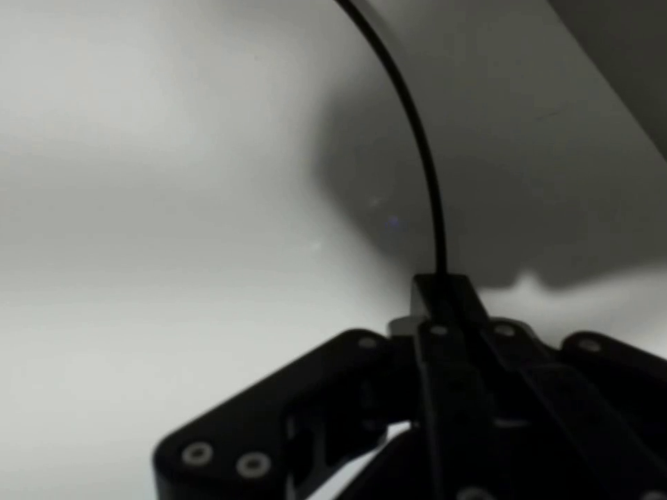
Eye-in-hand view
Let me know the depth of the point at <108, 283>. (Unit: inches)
~8.1 inches
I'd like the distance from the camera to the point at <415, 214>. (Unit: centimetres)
~18.0 centimetres
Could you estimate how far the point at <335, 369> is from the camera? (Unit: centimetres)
~10.9 centimetres
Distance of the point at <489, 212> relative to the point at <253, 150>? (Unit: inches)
~3.5 inches
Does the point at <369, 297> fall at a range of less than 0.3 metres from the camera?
yes
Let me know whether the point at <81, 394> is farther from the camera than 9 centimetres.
yes
